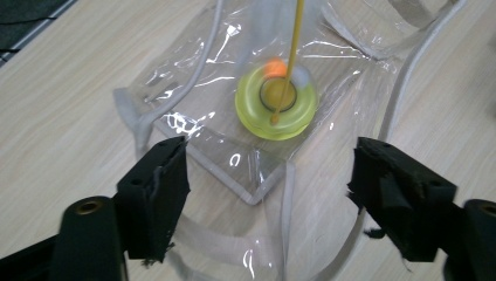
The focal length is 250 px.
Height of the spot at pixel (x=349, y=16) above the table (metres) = 0.000
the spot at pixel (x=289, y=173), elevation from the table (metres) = 0.032
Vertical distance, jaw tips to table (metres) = 0.188
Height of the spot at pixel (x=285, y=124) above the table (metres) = 0.045
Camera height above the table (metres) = 0.301
